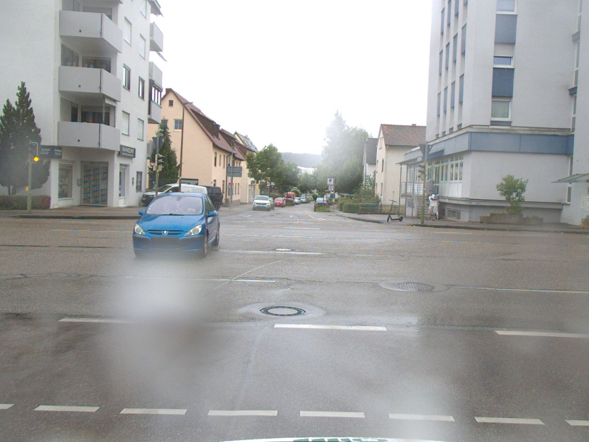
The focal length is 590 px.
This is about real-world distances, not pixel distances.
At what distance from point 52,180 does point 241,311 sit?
25.3m

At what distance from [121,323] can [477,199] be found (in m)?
27.6

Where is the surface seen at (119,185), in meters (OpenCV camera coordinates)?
(-10.64, -2.05, 36.34)

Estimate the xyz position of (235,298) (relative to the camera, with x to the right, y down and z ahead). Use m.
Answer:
(-0.97, 1.23, 9.86)

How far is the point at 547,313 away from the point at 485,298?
47.8 inches

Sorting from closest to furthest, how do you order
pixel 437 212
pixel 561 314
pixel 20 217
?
pixel 561 314
pixel 20 217
pixel 437 212

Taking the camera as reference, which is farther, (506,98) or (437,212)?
(437,212)

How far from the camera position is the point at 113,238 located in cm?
1892

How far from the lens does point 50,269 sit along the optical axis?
41.2 feet

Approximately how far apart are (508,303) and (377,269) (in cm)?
375

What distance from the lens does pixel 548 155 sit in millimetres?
32487

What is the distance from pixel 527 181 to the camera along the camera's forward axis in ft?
107

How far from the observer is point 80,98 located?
112ft

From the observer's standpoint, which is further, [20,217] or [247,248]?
[20,217]

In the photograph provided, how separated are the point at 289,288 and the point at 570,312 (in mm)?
4697

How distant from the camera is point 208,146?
61.5 metres

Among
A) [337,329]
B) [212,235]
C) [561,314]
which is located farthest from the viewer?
[212,235]

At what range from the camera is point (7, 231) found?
20.0 metres

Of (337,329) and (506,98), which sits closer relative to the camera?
(337,329)

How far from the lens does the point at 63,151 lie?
32.2 meters

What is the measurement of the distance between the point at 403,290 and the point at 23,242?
11.9 metres

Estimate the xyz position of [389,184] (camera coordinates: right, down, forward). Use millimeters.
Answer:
(11167, -4085, 69819)

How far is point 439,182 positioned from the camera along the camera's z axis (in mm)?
41433
